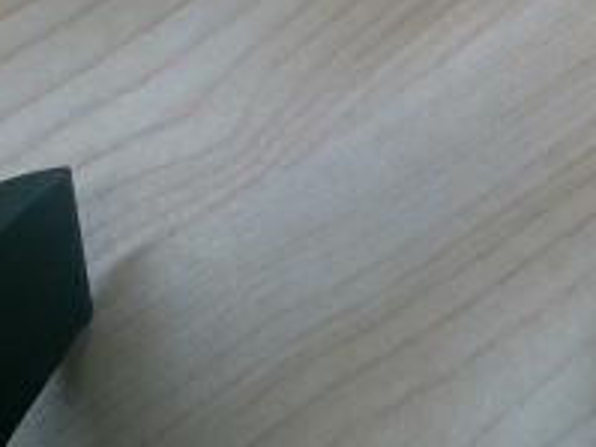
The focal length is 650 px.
[request] Depth of pixel column 414, row 439 from the viewer?
a: 19.6 cm
b: 31.7 cm
c: 12.1 cm
d: 51.3 cm
[reply] c
[request] In this photo, does pixel column 37, row 427 lie less than 6.5 cm from the point the shot was taken from?
a: Yes
b: No
[reply] b
[request] Say how far pixel column 235, row 325 is from pixel column 414, row 439.
a: 8.8 cm
b: 1.8 cm
c: 4.0 cm
d: 19.3 cm
[reply] c
[request] Kindly provide the distance between pixel column 226, row 190 and pixel column 462, row 334.
a: 5.7 cm
b: 2.6 cm
[reply] a
